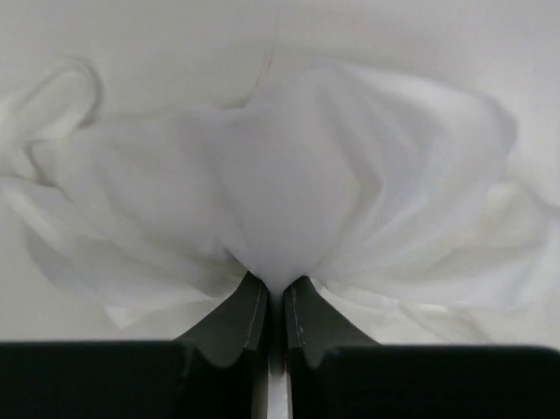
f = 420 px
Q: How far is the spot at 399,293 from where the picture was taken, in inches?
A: ~7.4in
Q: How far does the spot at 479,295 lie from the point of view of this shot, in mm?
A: ~186mm
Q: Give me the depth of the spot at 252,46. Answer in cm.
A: ~20.3cm
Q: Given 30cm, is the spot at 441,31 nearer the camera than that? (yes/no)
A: yes
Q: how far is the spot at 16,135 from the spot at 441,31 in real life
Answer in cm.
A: ~21.1cm
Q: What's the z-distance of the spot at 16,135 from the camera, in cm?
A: ~20.7cm
